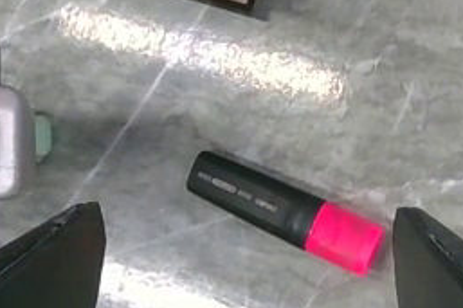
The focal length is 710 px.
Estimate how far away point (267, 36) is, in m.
0.382
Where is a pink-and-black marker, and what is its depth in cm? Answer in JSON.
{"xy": [283, 213], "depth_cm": 35.5}
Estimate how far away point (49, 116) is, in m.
0.420
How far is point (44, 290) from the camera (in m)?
0.113
